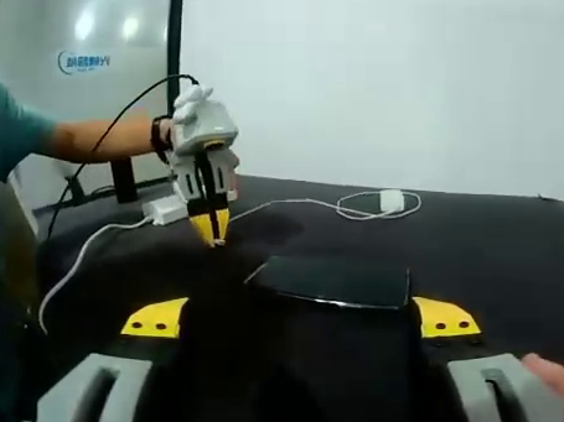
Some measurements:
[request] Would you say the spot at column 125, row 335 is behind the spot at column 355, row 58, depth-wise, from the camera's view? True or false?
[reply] False
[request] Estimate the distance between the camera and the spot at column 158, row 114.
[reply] 40.7 inches
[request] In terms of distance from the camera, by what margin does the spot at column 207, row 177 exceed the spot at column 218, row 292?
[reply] 2.8 inches
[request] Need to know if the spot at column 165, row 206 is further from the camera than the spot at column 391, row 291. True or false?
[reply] True
